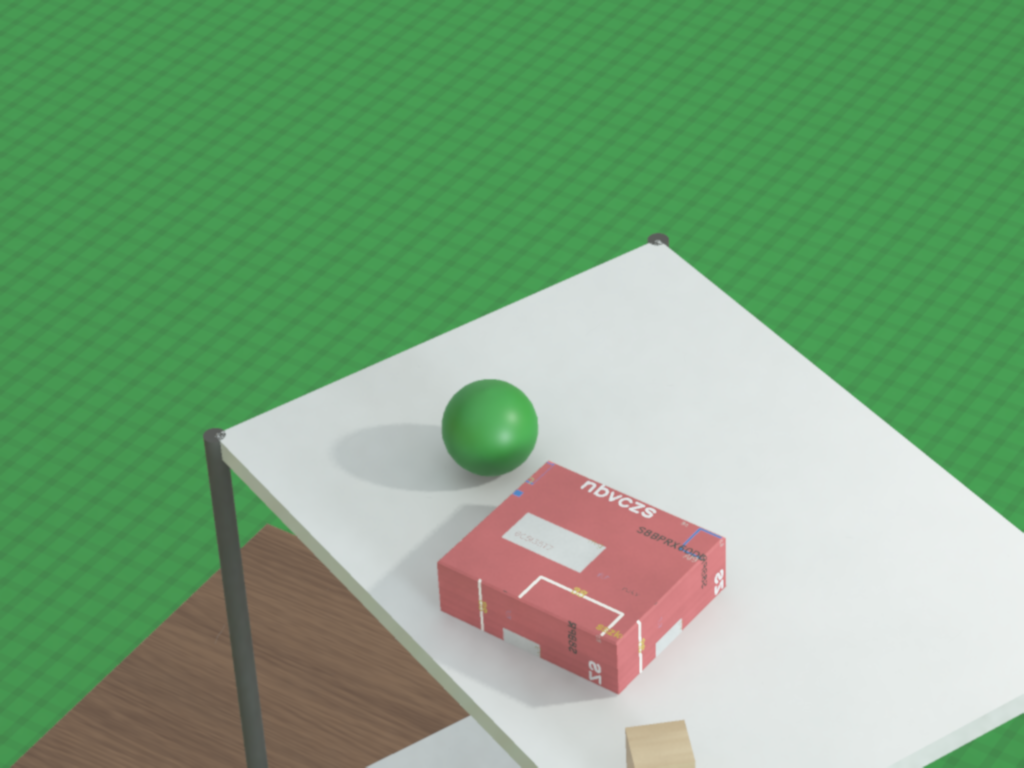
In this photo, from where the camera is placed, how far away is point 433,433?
4.625 ft

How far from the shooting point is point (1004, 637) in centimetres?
129.7

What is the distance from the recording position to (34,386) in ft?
11.25

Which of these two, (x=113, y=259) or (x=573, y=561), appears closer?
(x=573, y=561)

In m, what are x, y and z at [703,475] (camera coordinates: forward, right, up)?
(1.381, 0.078, -0.037)

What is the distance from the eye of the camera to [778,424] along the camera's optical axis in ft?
4.61

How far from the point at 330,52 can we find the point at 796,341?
0.76 meters

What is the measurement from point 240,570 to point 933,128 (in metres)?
2.36

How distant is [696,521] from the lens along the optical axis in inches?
53.48

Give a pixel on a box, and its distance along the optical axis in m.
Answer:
[582, 576], 1.295 m

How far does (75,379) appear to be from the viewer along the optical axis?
135.24 inches

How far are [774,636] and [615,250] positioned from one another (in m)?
2.27

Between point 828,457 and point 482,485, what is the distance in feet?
0.47

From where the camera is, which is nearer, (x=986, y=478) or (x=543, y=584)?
(x=543, y=584)

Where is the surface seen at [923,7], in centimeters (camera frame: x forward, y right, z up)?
(390.8, 47.6, 43.5)

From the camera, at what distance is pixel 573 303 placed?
4.840 feet

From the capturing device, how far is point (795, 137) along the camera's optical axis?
3.71 metres

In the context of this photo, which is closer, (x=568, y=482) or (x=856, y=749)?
(x=856, y=749)
